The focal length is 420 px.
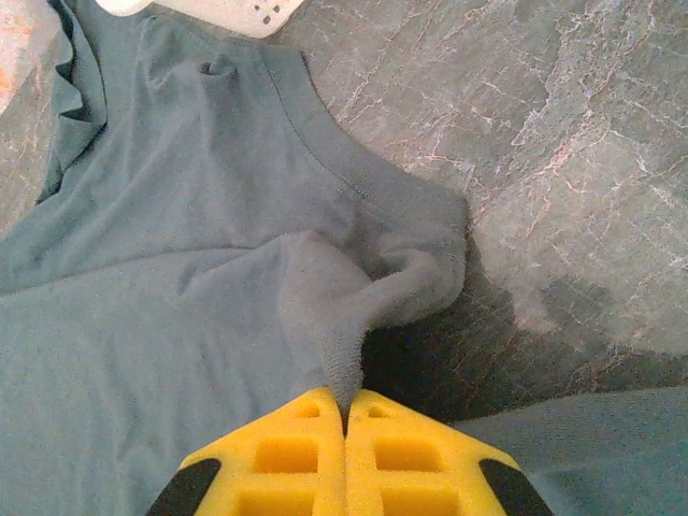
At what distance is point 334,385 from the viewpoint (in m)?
0.091

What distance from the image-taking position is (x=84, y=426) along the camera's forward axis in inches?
13.66

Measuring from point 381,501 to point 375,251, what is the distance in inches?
7.29

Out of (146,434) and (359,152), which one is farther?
(146,434)

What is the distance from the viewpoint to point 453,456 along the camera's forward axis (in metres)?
0.065

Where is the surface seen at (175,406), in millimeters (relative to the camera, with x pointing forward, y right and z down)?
(301, -124, 110)

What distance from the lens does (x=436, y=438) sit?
7.0 centimetres

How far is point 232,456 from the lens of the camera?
65 millimetres

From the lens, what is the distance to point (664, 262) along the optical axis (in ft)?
0.590

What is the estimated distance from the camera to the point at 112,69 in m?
0.389

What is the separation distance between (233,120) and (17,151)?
326 millimetres

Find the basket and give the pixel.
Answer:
(216, 12)

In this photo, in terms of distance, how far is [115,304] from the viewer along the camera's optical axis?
1.090 feet

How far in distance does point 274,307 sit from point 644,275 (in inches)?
7.69

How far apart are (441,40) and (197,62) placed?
17.6 cm

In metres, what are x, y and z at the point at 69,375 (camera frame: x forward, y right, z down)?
(0.362, -0.243, 0.106)

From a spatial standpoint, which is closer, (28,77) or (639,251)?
(639,251)

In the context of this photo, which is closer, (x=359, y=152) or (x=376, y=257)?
(x=376, y=257)
